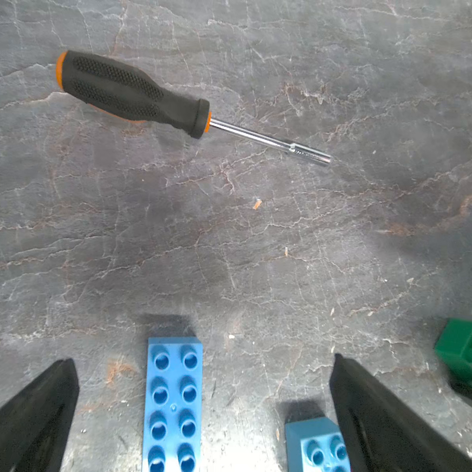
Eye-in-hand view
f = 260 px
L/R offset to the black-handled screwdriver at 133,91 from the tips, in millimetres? 40 mm left.
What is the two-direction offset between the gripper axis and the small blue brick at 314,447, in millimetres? 68 mm right, then 89 mm down.
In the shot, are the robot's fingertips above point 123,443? Yes.
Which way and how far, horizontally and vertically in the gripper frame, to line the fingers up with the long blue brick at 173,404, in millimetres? 14 mm left, then 58 mm down.
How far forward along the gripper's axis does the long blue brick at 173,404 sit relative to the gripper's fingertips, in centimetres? About 2.7 cm.
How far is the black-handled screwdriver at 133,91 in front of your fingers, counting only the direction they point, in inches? About 4.5 in.
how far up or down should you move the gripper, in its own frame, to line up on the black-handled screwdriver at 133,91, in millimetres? 86 mm up.
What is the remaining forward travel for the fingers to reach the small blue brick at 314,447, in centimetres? About 2.2 cm.
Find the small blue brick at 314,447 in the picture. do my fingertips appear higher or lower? Higher.
